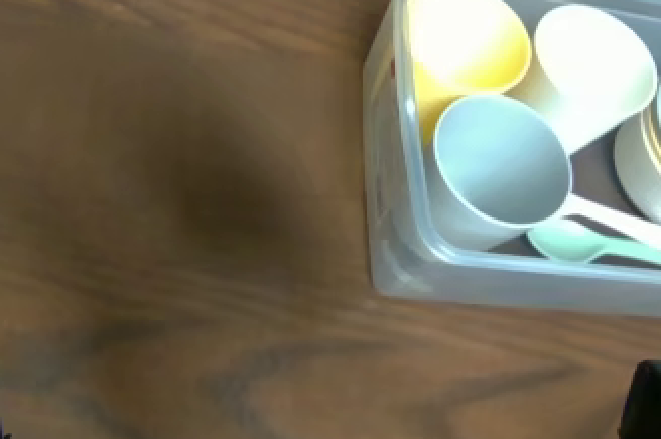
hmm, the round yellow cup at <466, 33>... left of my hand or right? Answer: right
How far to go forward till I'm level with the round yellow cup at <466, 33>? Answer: 31.9 centimeters
